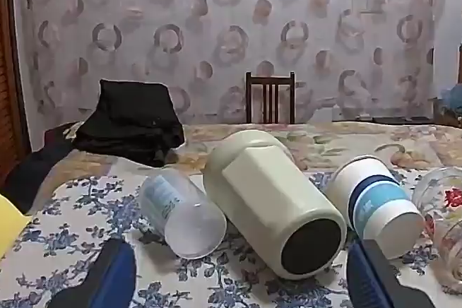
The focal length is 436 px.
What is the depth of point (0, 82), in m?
1.15
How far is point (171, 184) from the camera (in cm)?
38.6
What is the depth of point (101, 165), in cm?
115.0
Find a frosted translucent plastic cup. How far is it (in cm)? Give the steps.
Location: (179, 214)
Endpoints: (157, 234), (204, 192)
Apparent size = √((204 − 157)² + (234 − 192)²) = 63 px
True size ≈ 5.4 cm
Distance = focal length × true size / apparent size = 436 × 5.4 / 63 = 37.4 cm
